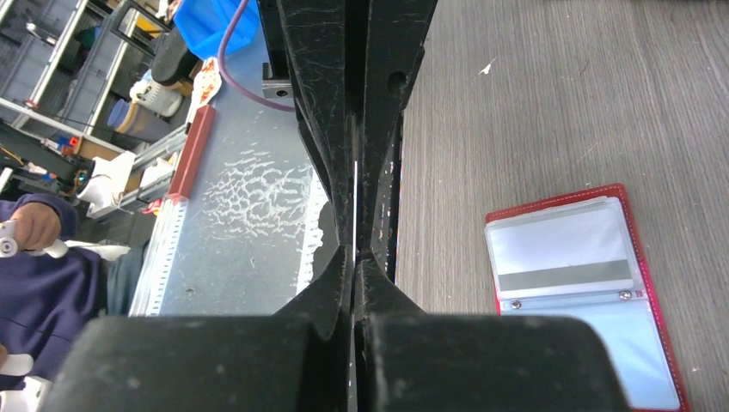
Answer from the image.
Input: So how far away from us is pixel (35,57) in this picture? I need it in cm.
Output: 302.7 centimetres
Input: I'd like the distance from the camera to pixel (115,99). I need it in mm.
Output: 3367 millimetres
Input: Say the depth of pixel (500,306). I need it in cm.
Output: 28.8 centimetres
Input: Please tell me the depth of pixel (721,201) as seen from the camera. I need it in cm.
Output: 23.5 centimetres
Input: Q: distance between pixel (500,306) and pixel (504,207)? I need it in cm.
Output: 8.7 centimetres
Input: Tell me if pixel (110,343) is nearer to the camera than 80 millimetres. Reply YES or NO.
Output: YES
